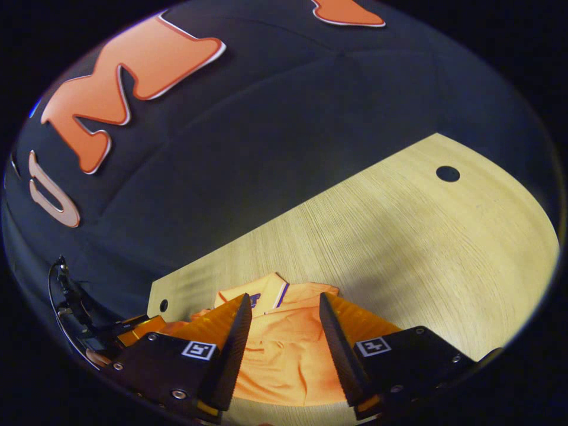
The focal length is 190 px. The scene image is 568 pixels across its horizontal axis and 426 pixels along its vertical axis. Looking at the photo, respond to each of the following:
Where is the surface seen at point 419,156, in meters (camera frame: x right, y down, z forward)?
(0.306, -0.147, 0.333)

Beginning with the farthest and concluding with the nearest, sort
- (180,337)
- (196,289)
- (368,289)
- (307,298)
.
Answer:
(196,289) → (307,298) → (368,289) → (180,337)

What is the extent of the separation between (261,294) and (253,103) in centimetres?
36.0

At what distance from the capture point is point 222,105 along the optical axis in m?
0.233

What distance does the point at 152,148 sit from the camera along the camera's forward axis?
0.248 m

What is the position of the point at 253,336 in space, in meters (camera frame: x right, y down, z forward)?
(-0.049, 0.232, 0.252)

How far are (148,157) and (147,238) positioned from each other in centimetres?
26.8

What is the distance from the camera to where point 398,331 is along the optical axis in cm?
6.7

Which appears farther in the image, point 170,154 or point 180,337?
point 170,154

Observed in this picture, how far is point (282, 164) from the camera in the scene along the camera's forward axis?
1.128 ft

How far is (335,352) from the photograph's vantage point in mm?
79

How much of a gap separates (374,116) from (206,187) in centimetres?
36.3

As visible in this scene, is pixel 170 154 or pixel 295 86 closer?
pixel 295 86

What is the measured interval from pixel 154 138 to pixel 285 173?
9.96 inches

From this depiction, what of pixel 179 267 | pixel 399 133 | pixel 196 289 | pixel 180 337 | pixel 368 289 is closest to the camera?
pixel 180 337

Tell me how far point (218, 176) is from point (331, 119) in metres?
0.233

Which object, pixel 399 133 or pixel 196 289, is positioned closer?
pixel 399 133

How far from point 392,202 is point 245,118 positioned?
0.298 metres

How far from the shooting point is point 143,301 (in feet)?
1.730

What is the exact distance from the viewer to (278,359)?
0.668 ft

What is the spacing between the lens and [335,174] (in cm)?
39.4

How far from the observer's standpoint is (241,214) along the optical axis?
0.418 metres

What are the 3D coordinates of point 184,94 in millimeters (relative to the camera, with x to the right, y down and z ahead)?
(-143, -199, 200)
